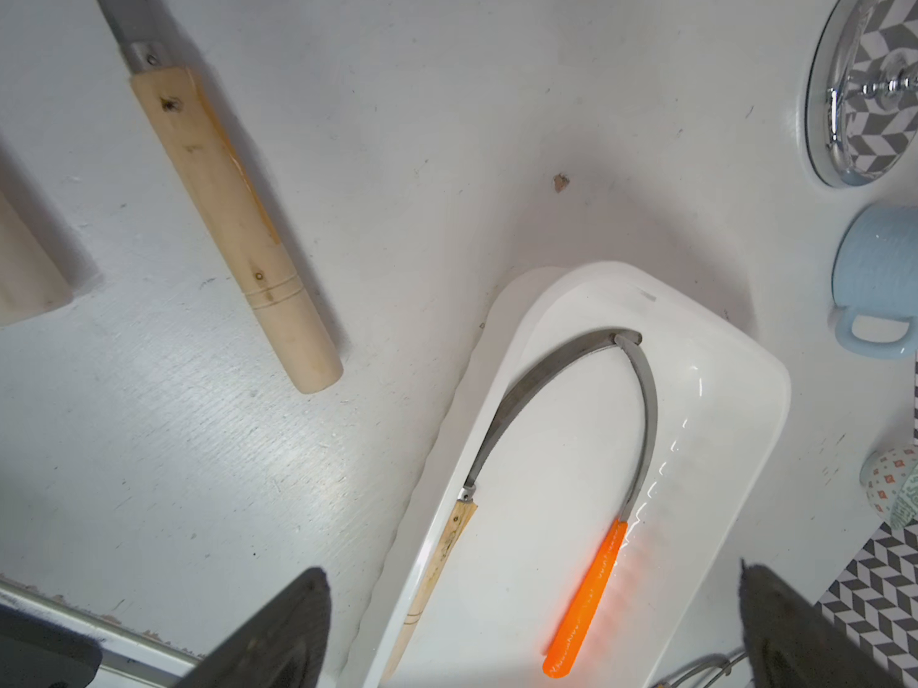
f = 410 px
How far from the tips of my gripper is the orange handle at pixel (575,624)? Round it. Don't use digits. Fourteen inches.
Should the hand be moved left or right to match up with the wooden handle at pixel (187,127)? Left.
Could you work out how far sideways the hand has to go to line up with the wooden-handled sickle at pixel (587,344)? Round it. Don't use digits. Right: two inches.
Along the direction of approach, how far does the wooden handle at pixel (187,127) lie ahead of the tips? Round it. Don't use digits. Four inches.
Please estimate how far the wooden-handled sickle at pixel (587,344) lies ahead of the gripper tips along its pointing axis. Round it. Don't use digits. Eight inches.
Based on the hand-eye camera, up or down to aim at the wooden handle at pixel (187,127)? Up.
